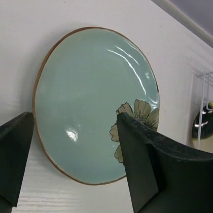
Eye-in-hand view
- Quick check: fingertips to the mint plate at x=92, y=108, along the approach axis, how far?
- roughly 6.6 centimetres
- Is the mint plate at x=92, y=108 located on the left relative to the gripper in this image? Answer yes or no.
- no
